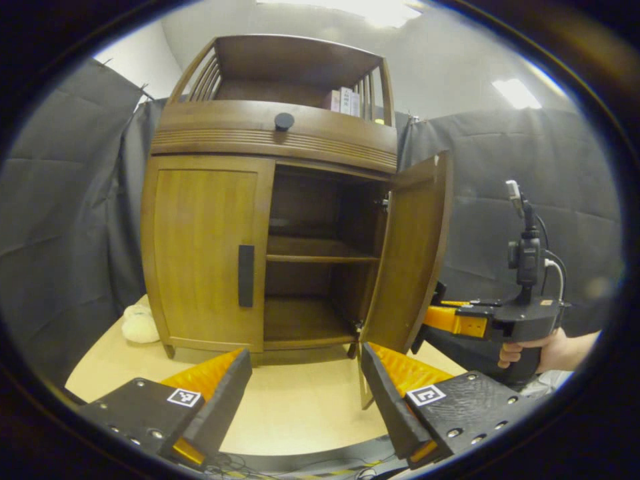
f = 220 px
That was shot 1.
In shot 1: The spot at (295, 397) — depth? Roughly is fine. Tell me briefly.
Around 39 cm.

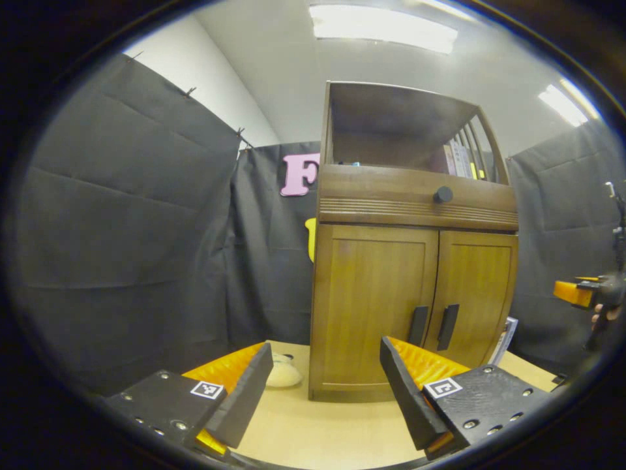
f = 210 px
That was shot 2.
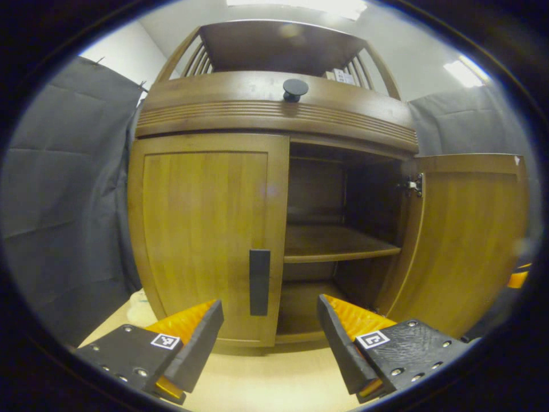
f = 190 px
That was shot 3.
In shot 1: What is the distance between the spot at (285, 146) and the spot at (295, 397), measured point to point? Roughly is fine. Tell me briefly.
Somewhere around 65 cm.

